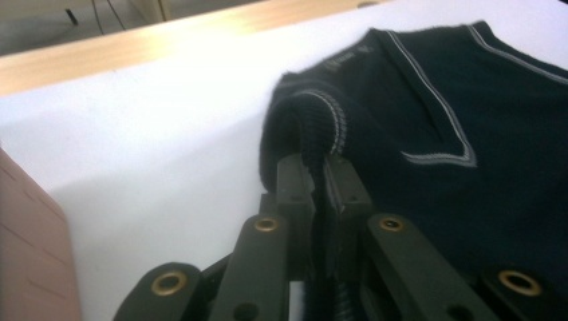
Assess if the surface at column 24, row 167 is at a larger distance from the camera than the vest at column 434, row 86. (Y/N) N
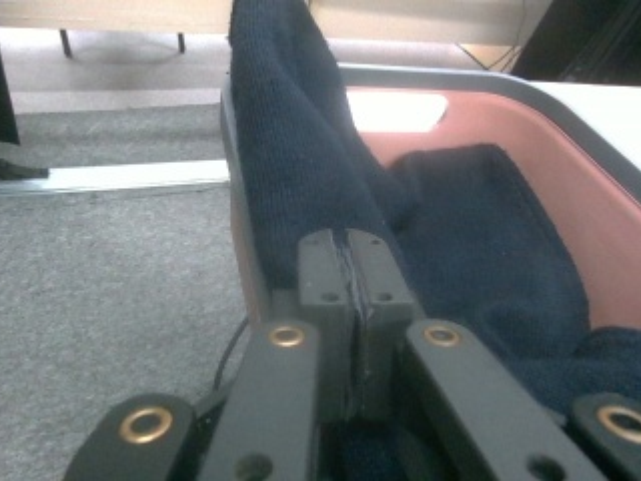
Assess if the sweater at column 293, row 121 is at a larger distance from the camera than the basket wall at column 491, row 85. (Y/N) N
